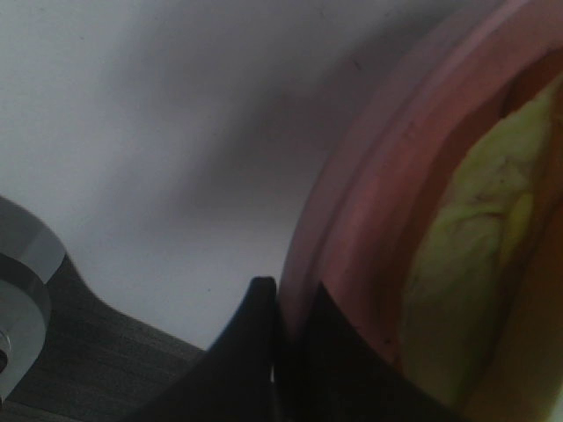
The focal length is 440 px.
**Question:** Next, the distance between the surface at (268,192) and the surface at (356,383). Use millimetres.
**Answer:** 148 millimetres

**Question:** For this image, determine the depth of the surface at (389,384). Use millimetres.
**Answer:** 69 millimetres or so.

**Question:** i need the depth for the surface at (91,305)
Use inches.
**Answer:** About 8.1 inches.

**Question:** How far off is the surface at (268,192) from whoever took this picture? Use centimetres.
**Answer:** Looks like 21.4 centimetres.

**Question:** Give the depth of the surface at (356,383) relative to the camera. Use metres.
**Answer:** Close to 0.069 metres.

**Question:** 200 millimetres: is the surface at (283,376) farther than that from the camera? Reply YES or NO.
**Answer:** NO

